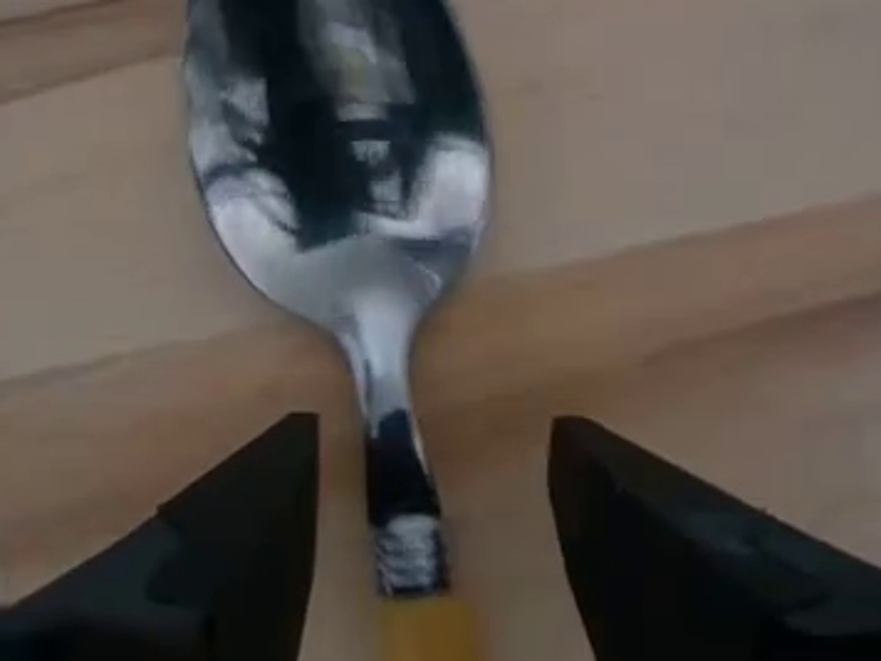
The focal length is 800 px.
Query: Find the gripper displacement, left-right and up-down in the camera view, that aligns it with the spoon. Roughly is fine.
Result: 1 cm left, 4 cm up
